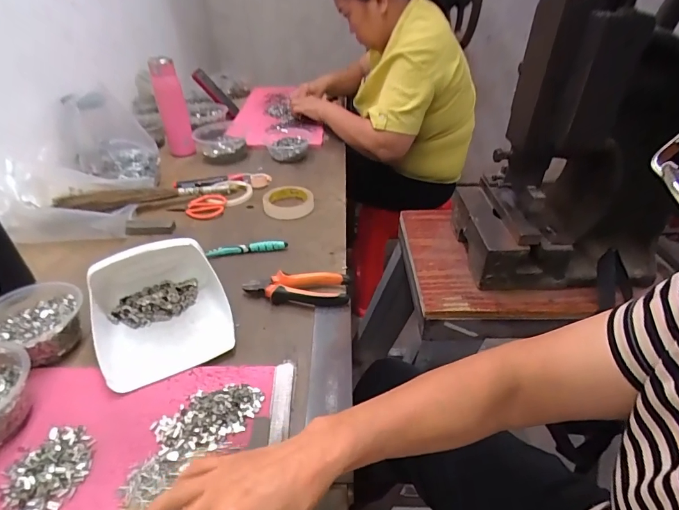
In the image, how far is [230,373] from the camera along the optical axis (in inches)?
17.77

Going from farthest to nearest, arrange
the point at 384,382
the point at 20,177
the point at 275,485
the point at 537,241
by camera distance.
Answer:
1. the point at 20,177
2. the point at 384,382
3. the point at 537,241
4. the point at 275,485

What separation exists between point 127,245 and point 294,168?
41.3 centimetres

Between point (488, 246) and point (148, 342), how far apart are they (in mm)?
488

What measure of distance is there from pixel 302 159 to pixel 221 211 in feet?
0.931

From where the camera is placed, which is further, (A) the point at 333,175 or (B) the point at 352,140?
(B) the point at 352,140

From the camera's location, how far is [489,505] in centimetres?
52.2

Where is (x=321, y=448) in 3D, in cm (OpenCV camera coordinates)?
(-1.5, 15.5, 31.7)

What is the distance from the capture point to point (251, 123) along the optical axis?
112.4 cm

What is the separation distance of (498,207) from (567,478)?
41.0cm

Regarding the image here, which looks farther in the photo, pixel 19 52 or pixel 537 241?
pixel 19 52

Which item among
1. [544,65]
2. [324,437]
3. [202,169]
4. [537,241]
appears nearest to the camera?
[324,437]

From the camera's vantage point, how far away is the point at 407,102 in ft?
3.171

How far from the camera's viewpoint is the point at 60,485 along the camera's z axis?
1.158 feet

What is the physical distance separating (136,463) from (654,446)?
0.425m

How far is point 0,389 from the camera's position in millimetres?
407

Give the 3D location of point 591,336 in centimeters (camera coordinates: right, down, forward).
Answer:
(21.2, 6.9, 33.2)

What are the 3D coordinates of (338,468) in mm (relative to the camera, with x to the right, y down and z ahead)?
(-1, 168, 309)

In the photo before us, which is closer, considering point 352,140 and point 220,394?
point 220,394

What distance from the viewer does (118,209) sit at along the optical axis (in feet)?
2.408

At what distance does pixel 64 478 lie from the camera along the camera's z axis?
357mm

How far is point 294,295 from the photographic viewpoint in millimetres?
548

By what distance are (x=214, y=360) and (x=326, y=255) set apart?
10.27 inches
